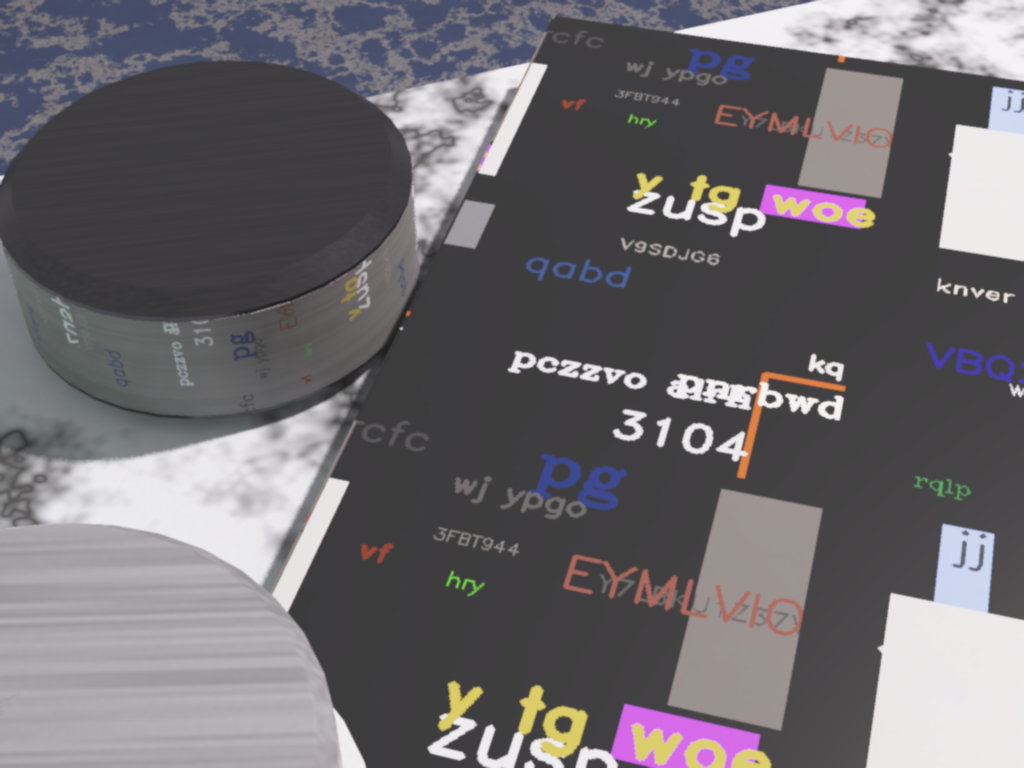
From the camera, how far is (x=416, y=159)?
38.4 centimetres

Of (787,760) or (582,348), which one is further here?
(582,348)

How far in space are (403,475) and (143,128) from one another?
0.341 feet

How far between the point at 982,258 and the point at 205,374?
158mm

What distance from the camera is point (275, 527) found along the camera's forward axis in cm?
30.1

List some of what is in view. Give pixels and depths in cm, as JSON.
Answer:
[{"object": "can", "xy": [212, 238], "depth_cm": 30.8}]

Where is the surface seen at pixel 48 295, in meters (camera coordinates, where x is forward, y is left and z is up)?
(0.305, 0.089, 0.017)

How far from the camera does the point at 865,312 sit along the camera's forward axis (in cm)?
31.3

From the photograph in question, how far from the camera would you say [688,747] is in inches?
9.55

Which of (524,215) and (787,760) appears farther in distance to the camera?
(524,215)

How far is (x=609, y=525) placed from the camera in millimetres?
275

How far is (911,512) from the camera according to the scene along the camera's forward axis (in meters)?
0.28

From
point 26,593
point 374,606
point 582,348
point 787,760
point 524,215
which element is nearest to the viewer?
point 26,593

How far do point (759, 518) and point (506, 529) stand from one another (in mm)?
44

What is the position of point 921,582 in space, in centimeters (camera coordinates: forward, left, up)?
(26.5, -6.8, -3.3)

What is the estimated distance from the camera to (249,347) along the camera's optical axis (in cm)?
30.5

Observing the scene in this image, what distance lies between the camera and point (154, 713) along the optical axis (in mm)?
154

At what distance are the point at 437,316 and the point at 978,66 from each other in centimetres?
17.9
